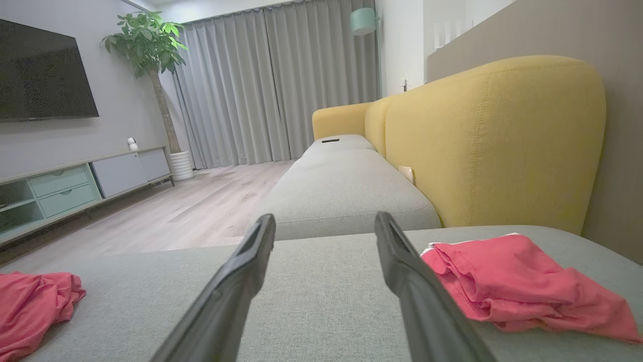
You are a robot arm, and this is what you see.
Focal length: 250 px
more distant: the point at 346,97 or the point at 553,95: the point at 346,97
the point at 405,104 distance from lens: 1113 millimeters
the point at 250,124 z distance from camera: 3715 millimeters
larger camera distance the point at 568,16 or the point at 115,83: the point at 115,83
direct distance the point at 544,201–the point at 346,97: 3318 millimeters
